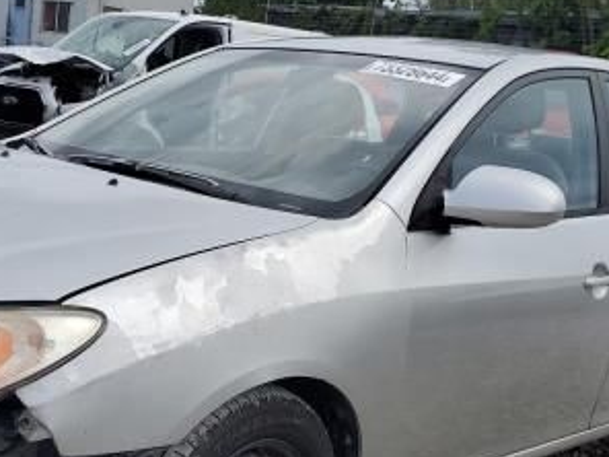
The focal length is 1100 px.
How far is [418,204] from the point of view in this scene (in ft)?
9.92

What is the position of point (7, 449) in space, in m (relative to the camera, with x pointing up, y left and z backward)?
(-0.47, 0.63, -2.27)

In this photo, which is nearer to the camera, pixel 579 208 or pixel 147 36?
pixel 579 208

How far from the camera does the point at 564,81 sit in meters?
3.84

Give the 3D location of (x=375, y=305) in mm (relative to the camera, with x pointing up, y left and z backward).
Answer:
(-197, -179, -2822)

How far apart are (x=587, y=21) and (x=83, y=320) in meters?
14.3

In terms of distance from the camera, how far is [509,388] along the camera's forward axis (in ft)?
10.9

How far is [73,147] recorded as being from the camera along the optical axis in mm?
3525

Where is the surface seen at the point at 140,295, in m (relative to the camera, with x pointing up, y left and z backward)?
(-0.15, 0.36, -2.38)

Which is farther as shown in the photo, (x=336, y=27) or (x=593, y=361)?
(x=336, y=27)

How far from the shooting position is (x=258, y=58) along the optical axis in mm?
3895

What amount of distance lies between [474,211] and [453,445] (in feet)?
2.38

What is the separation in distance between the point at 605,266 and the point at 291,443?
1.45 m

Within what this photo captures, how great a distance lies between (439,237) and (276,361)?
711 mm

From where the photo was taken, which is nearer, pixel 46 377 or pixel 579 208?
pixel 46 377

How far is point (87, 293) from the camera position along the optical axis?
7.62 ft

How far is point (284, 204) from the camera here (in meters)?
2.93

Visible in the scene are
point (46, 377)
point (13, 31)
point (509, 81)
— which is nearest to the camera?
point (46, 377)

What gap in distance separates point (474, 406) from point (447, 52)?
123 cm

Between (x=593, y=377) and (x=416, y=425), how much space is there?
0.93m

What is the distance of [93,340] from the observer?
227cm

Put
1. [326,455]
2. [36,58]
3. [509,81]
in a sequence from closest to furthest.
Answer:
[326,455]
[509,81]
[36,58]

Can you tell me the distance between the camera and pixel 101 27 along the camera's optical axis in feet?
36.7
